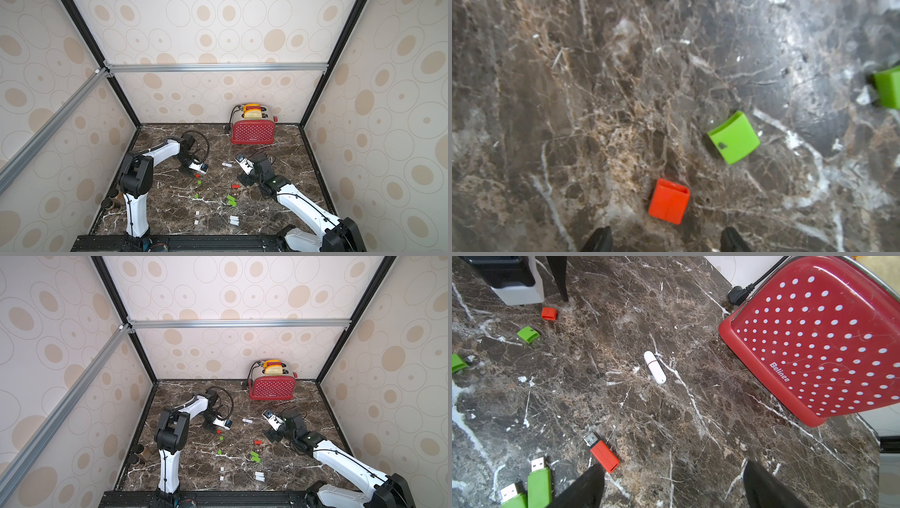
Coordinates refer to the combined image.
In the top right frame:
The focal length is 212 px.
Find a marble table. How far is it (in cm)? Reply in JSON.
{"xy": [497, 92], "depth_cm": 10.4}
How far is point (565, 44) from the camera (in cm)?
10.0
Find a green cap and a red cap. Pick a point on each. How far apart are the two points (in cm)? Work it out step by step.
Green cap: pixel (734, 138), depth ≈ 9.7 cm
Red cap: pixel (668, 201), depth ≈ 10.6 cm
Difference in the image plane ≈ 4.3 cm
Depth difference = 10.6 - 9.7 = 0.9 cm
Straight-line distance = sqrt(difference in the image plane^2 + depth difference^2) = sqrt(4.3^2 + 0.9^2) = 4.4 cm
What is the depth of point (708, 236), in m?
0.114
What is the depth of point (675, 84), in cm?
10.2
